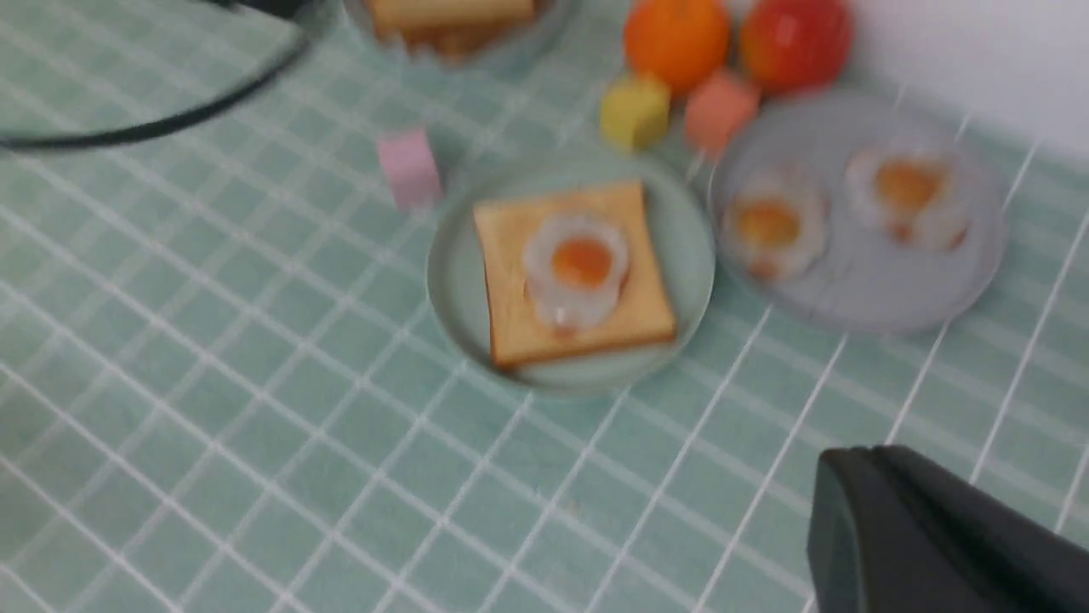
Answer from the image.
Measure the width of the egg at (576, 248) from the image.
~64 millimetres

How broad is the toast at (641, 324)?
~111 millimetres

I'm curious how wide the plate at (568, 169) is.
~187 millimetres

